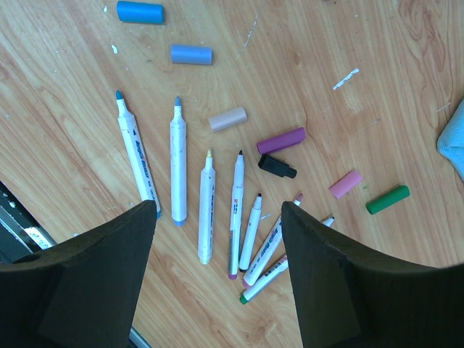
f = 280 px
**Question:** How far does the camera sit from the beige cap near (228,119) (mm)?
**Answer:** 227 mm or so.

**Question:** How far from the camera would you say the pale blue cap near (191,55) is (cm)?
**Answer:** The camera is 20.7 cm from the pale blue cap near (191,55).

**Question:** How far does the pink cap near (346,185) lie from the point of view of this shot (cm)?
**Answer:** The depth is 26.3 cm.

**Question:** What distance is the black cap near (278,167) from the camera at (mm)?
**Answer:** That's 245 mm.

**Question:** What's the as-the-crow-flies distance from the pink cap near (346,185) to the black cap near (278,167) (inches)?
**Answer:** Somewhere around 2.8 in.

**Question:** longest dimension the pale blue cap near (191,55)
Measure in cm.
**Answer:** It's about 3.1 cm long.

